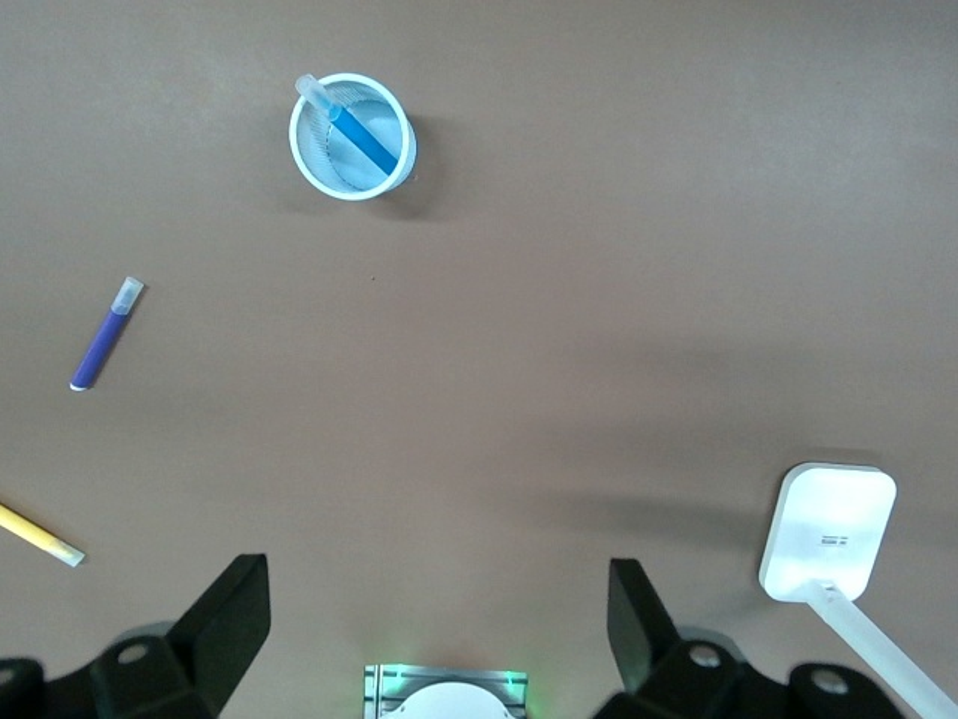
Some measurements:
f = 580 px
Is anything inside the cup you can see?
Yes, there is a light blue marker in it.
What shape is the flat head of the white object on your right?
A rectangle with rounded corners
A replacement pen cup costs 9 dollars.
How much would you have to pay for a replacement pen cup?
9 dollars
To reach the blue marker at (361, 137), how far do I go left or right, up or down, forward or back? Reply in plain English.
Move the gripper 8.1 centimetres to the left, 20.1 centimetres up and 31.6 centimetres forward.
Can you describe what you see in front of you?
I see a plain brownish-grey surface with a white mesh cup holding a light blue marker, and a dark blue marker and a yellow one lying loose on the left. On the right is a flat white object with a long white arm. Two black gripper fingers and part of a white and greenish object show along the bottom edge.
